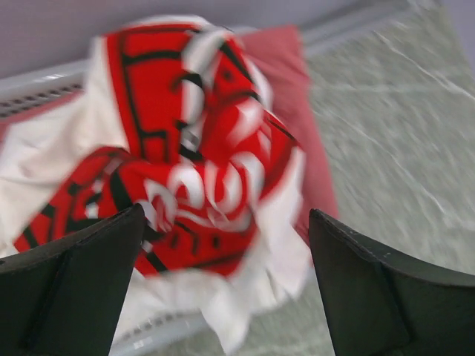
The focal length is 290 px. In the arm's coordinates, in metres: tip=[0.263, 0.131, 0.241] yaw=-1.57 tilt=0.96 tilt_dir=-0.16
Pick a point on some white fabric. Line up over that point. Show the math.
White fabric: pixel (45, 146)
Going straight down, the gripper lands at: (191, 203)
Gap right in the picture ≈ -0.117 m
Gap up in the picture ≈ 0.044 m
Picture right, in the arm's axes = (cos(yaw), sin(yaw)) = (cos(-1.57), sin(-1.57)) = (0.001, -1.000)
Picture up, in the arm's axes = (-sin(yaw), cos(yaw)) = (1.000, 0.001)
Move = gap right × picture right + gap up × picture up = -0.117 × (0.001, -1.000) + 0.044 × (1.000, 0.001) = (0.044, 0.117) m
New position = tip + move = (0.263, 0.131) + (0.044, 0.117) = (0.307, 0.248) m
Length of the move = √(0.044² + 0.117²) = 0.125 m
Lined up before moving (within 0.02 m)? 0.125 ≥ 0.02, so no
